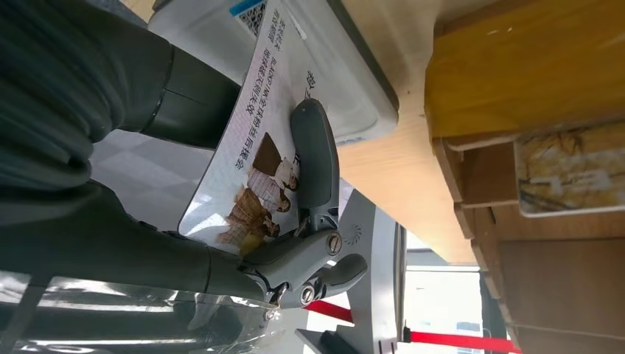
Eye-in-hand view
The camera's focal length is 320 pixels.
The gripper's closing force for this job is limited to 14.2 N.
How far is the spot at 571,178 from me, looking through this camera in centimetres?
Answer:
9.2 cm
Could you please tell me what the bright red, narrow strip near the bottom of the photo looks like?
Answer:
A red band or strap
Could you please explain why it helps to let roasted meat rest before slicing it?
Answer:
Resting helps the meat hold on to more of its juices when it is sliced.
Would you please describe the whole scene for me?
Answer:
A dark robotic gripper is holding a printed card with Chinese text and a picture of people on it. Nearby are a pale grey container on a light wooden surface and a wooden shelf unit with yellow-brown items. A bright area and a red strip can be seen in the background.
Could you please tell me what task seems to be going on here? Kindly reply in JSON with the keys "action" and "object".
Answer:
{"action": "holding or moving", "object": "printed card"}
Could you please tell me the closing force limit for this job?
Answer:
14.2 N
